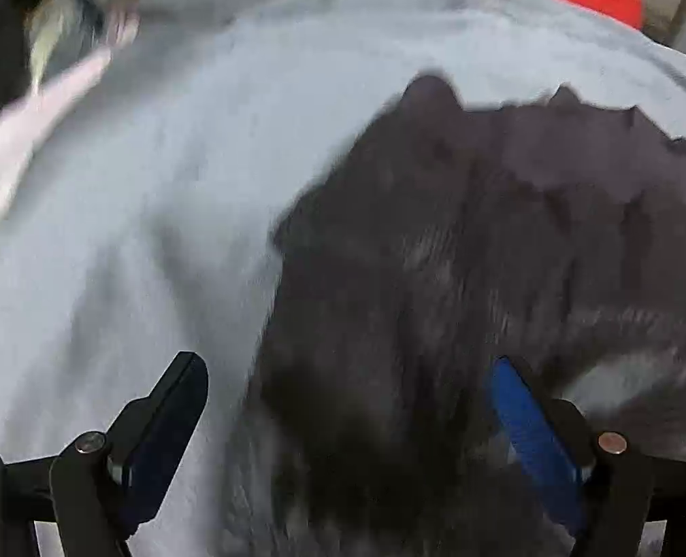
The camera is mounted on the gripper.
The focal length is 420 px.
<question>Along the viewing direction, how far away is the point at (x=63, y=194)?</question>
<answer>26.5 centimetres.</answer>
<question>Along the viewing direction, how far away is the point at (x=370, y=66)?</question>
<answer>34.4 centimetres.</answer>
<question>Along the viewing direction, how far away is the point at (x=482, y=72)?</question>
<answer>34.6 centimetres.</answer>
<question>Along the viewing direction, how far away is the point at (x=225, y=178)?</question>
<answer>26.5 centimetres.</answer>
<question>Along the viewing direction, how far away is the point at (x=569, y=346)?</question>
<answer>14.3 centimetres.</answer>
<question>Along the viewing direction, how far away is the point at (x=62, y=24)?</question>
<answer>35.2 centimetres.</answer>
